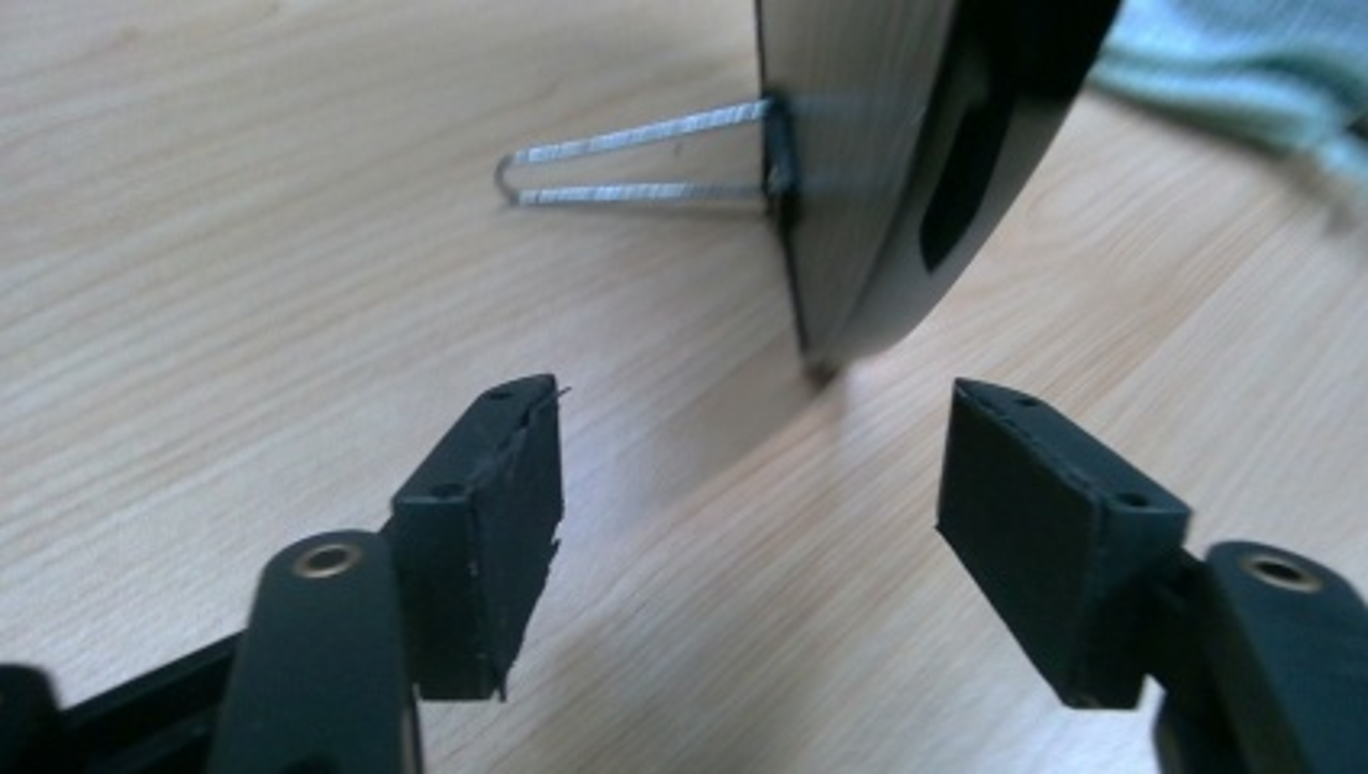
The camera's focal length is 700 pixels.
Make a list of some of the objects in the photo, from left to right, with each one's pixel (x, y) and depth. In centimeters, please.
1. black metal object: [1259, 653], 6.2 cm
2. light blue cloth: [1285, 75], 23.2 cm

